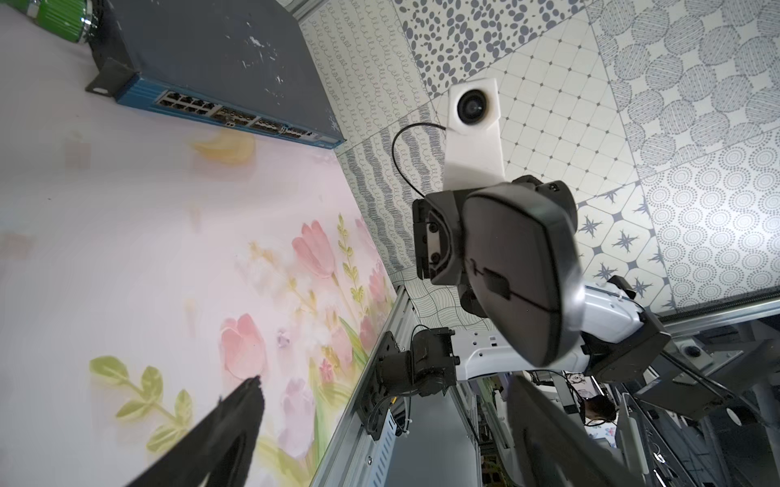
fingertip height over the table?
22.4 cm
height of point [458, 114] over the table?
28.5 cm
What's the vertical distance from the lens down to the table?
27.5 cm
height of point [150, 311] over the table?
0.0 cm
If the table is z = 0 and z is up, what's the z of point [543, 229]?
28.9 cm
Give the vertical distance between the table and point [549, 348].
27.9 cm
